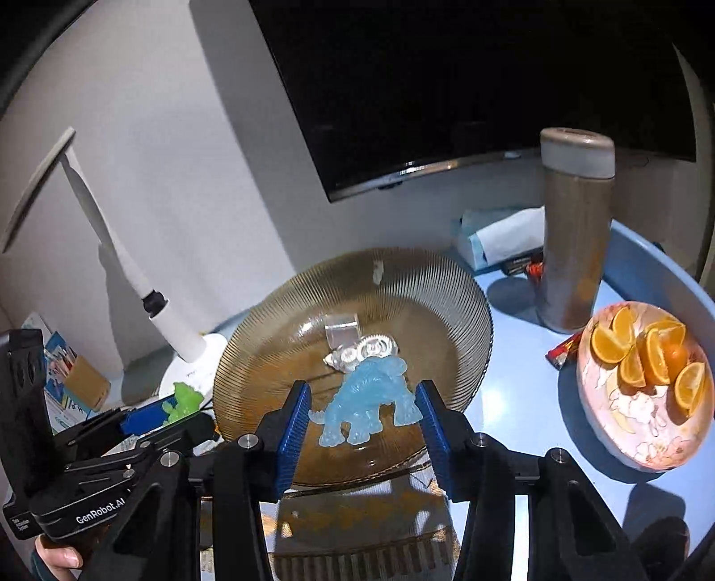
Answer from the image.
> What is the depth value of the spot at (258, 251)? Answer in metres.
Somewhere near 0.377 m.
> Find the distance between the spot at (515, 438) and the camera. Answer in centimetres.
18.7 cm from the camera.
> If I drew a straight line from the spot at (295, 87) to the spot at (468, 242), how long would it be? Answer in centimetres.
It comes to 27.2 cm.
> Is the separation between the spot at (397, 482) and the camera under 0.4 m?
yes
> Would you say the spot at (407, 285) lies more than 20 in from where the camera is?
no
